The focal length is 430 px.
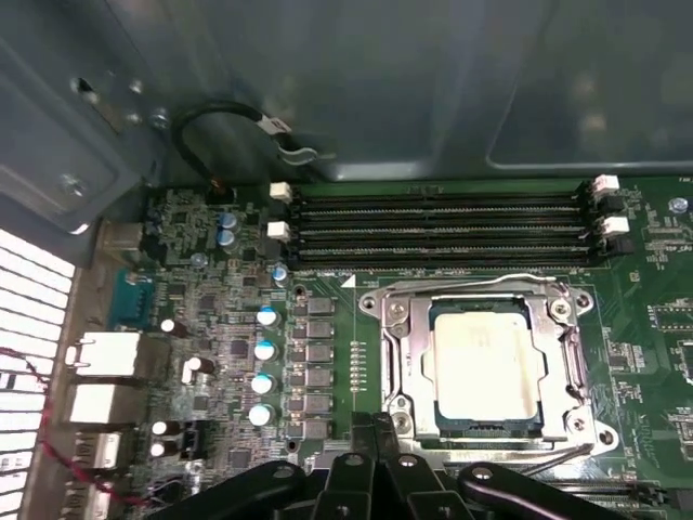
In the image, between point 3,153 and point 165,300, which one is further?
point 165,300

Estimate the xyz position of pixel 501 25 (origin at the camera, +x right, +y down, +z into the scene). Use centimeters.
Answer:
(4.8, -7.4, 13.2)

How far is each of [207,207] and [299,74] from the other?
9.2cm

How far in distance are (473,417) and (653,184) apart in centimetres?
14.5

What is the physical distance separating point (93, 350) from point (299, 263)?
9.0 centimetres

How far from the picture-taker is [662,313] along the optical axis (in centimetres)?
18.4

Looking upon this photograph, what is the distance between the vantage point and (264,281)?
200 millimetres

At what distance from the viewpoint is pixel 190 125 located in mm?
174

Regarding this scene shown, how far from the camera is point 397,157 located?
0.666 feet

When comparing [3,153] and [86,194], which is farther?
[86,194]

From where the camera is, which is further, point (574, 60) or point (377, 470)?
point (574, 60)

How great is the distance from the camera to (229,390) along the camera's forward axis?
0.18 meters

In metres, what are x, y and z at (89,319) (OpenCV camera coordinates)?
(-0.106, 0.022, 0.174)

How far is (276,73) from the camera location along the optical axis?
15.3 centimetres

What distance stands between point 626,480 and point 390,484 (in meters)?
0.12

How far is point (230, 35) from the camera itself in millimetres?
137

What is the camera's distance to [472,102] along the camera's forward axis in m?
0.17

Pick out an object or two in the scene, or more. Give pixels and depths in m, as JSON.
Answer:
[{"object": "cpu cover", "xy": [403, 358], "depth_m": 0.180}]
